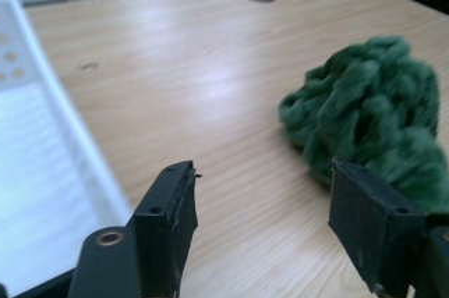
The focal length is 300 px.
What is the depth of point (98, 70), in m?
0.31
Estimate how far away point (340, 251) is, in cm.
19.3
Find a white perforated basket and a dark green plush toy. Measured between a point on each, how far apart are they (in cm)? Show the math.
White perforated basket: at (28, 194), depth ≈ 20.0 cm
Dark green plush toy: at (360, 116), depth ≈ 18.1 cm
Difference in the image plane ≈ 21.8 cm
Depth difference = 20.0 − 18.1 = 1.9 cm
Straight-line distance = √(difference in the image plane² + depth difference²) = √(21.8² + 1.9²) = 21.9 cm
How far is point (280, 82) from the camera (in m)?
0.32
